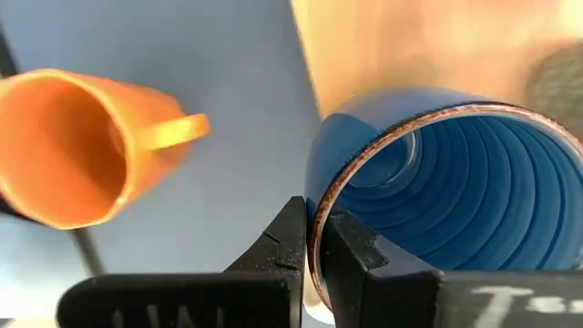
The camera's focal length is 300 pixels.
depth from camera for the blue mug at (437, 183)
About 0.145 m.
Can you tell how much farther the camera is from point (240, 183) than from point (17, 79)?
About 0.102 m.
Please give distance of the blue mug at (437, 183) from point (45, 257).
About 0.369 m.
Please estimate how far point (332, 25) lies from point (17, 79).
About 0.173 m.
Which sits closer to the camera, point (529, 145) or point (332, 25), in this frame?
Point (529, 145).
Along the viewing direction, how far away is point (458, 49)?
About 0.171 m.
